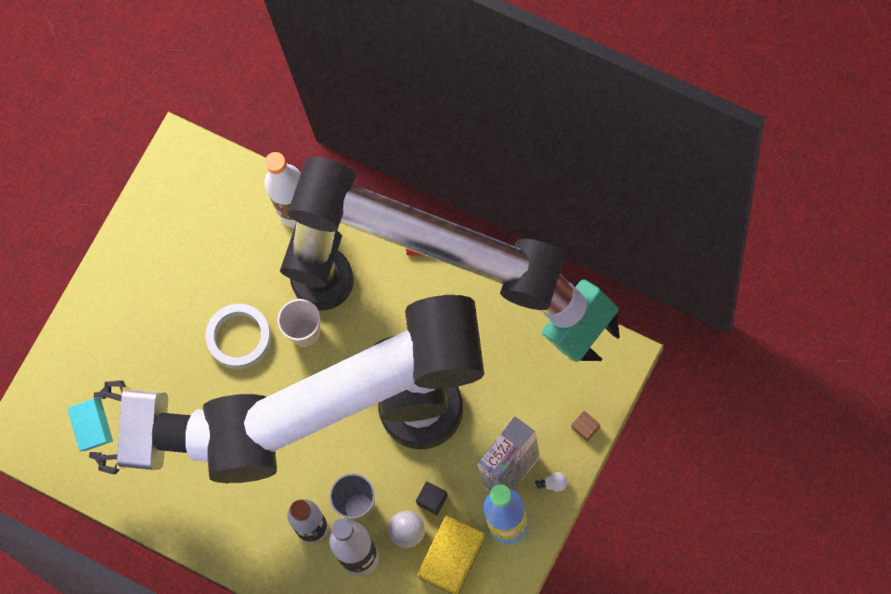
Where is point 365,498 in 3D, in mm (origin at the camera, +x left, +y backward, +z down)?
(125, -3571, 314)

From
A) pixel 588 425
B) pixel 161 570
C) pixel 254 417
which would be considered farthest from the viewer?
pixel 161 570

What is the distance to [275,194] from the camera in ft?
11.731

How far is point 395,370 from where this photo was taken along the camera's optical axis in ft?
10.675

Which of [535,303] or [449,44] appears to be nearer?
[535,303]

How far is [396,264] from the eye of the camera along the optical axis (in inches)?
144.98

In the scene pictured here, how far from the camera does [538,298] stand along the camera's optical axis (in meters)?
3.325

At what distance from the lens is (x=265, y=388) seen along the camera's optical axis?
3.639m

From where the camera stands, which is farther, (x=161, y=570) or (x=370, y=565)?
(x=161, y=570)

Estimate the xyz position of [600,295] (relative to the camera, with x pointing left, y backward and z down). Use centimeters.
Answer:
(-23.3, -344.0, -0.2)

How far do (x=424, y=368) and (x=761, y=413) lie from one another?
1.394 metres

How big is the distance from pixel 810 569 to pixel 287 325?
50.31 inches

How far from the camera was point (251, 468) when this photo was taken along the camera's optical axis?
3331 millimetres

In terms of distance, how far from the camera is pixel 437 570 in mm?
3501

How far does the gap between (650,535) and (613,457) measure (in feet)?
0.555

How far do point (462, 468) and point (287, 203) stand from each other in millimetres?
497

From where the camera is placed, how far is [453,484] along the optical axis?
3.571m
